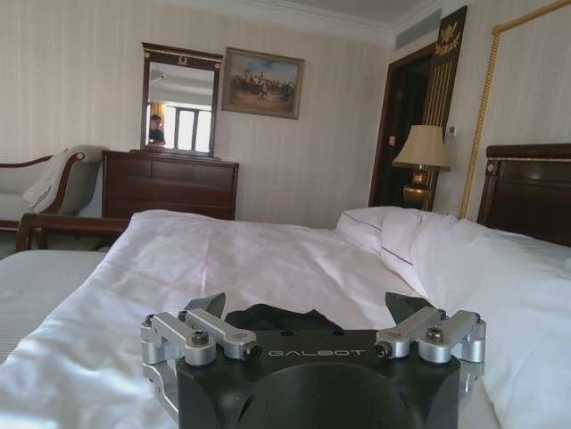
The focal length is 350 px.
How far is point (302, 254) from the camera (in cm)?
127.3
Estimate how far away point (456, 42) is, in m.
2.715
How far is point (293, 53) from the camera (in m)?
3.583
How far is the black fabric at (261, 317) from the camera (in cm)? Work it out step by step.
Actual size ≈ 18.8 cm
Edges: (227, 317), (324, 317)
Size in pixels = 324 - 227 = 97 px
Distance = focal length × actual size / size in pixels = 350 × 18.8 / 97 = 67.8 cm
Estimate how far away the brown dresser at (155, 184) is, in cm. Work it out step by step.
Actual size ≈ 113.1 cm
Edges: (104, 184), (237, 186)
Size in pixels = √((237 - 104)² + (186 - 184)²) = 133 px
Distance = focal length × actual size / size in pixels = 350 × 113.1 / 133 = 297.6 cm
